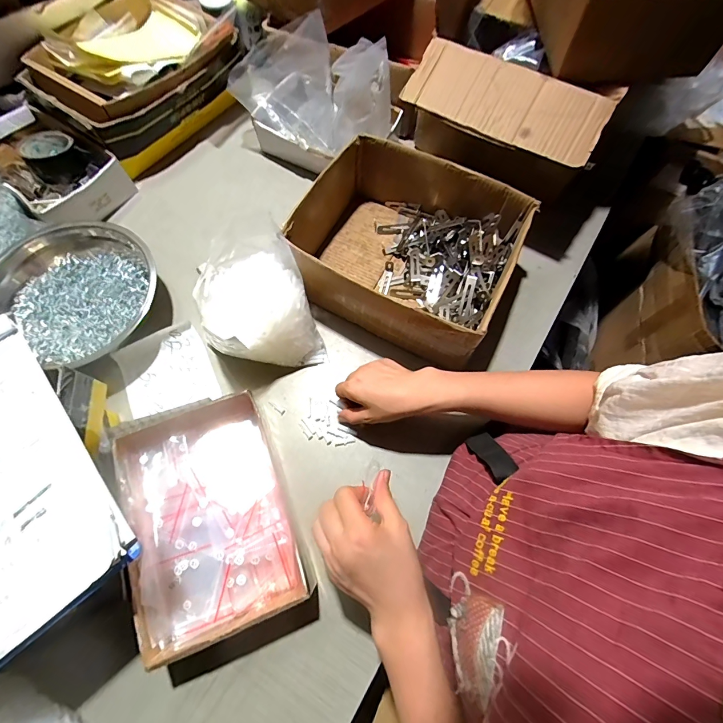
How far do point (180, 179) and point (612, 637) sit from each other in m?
0.845

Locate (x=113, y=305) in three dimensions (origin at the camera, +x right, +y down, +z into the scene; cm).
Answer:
(-38.9, -8.7, 55.9)

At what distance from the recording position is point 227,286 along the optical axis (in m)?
0.515

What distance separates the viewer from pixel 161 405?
20.64 inches

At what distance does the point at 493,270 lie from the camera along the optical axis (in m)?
0.581

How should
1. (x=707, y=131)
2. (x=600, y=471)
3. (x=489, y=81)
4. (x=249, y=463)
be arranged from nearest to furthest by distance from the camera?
(x=600, y=471)
(x=249, y=463)
(x=489, y=81)
(x=707, y=131)

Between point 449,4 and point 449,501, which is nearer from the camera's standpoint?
point 449,501

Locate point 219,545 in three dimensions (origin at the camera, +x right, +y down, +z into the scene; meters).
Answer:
(-0.165, 0.213, 0.412)

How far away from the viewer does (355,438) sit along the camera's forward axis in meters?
0.506

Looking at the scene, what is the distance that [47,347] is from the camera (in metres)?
0.520

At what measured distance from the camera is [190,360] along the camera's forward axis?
0.552 m

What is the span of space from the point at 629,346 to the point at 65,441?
3.362ft

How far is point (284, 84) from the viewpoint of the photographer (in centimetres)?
67.3

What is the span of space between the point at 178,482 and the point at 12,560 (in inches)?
6.14

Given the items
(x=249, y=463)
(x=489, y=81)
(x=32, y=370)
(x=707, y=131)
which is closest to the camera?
(x=32, y=370)

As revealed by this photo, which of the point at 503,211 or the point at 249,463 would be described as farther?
the point at 503,211

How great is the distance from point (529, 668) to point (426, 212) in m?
0.613

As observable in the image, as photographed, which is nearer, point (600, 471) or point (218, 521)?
point (600, 471)

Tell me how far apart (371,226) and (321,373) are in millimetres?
290

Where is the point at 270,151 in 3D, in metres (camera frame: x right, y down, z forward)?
(-0.176, -0.408, 0.691)

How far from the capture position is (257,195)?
0.694m

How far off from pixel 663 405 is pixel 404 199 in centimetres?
50.3

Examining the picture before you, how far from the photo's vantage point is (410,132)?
0.721 m
